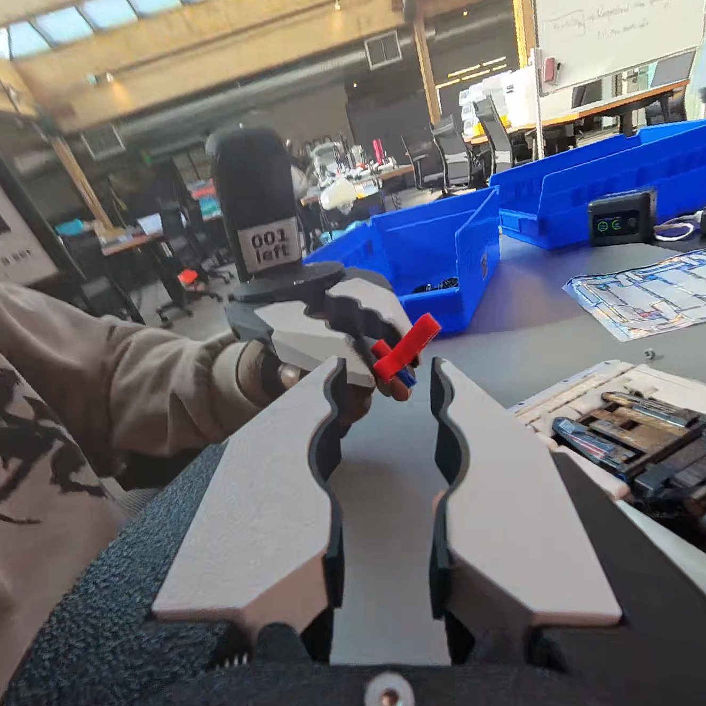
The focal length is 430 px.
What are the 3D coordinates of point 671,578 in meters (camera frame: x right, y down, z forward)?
(0.050, 0.035, 0.059)

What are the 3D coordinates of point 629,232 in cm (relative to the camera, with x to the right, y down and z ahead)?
(36.0, -15.3, 54.6)

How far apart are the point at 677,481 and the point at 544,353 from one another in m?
0.233

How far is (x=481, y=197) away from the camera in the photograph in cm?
65.3

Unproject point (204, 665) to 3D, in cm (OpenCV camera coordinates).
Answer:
(-1.9, 4.1, 5.4)

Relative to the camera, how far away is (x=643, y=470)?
159 millimetres

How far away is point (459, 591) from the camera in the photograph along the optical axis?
0.067m

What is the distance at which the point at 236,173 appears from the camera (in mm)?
266

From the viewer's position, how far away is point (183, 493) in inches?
3.28

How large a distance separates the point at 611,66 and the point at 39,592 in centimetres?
338.1

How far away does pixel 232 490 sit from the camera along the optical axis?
83 mm

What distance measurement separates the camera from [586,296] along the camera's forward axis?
0.435 metres

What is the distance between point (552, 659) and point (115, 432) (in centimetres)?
41.4

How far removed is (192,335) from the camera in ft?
12.675

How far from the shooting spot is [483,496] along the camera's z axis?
3.04 inches
